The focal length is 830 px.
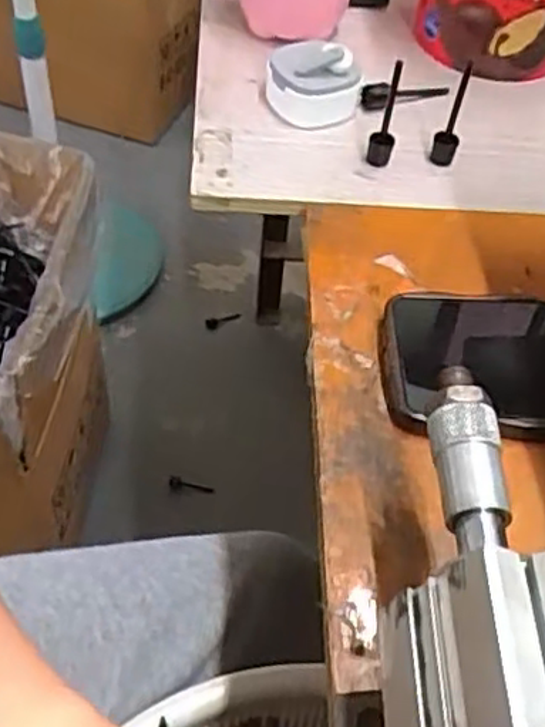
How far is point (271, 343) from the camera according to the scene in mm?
1323

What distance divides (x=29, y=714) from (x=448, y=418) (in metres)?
0.161

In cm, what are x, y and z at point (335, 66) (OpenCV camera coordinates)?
(3.7, -17.5, 49.2)

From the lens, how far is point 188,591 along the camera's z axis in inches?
19.75

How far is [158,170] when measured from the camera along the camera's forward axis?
1683mm

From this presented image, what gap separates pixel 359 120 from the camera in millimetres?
520

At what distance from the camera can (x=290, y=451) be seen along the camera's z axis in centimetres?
119.6

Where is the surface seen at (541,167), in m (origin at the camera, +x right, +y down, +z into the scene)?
(0.161, -0.118, 0.501)

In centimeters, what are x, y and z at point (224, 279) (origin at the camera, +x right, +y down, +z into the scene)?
(-8.4, -14.5, 142.8)

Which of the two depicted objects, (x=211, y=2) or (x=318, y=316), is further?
(x=211, y=2)

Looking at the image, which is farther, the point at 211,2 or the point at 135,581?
the point at 211,2

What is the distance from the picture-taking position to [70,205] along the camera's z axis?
904mm

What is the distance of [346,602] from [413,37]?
421 millimetres

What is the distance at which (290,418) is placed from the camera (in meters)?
1.235

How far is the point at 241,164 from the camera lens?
0.495 m

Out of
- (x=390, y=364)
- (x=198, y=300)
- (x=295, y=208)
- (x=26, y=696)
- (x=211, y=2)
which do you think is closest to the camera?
(x=26, y=696)

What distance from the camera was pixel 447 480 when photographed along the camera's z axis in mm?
275

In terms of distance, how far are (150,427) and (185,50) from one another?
794 millimetres

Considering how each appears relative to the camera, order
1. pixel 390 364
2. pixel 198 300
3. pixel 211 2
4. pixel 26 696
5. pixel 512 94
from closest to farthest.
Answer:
pixel 26 696 → pixel 390 364 → pixel 512 94 → pixel 211 2 → pixel 198 300

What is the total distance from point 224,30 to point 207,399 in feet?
2.454

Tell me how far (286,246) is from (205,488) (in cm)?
39.3

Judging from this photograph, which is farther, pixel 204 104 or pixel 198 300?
pixel 198 300
